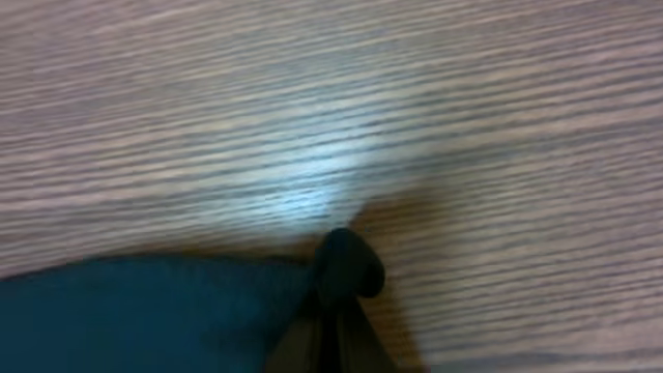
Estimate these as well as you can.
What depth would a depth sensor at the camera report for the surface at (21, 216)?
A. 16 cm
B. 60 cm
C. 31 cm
A
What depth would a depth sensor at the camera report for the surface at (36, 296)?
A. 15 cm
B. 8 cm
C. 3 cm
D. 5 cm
A
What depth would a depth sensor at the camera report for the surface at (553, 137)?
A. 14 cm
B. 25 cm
A
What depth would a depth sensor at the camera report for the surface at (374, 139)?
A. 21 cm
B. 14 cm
B
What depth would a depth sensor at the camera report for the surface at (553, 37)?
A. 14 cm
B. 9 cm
A
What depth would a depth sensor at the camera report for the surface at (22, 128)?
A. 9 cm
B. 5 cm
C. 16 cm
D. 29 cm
C
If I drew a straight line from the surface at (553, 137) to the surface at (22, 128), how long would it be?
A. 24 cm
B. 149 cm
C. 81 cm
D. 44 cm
A
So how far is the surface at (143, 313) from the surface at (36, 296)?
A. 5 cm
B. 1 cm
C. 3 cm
A
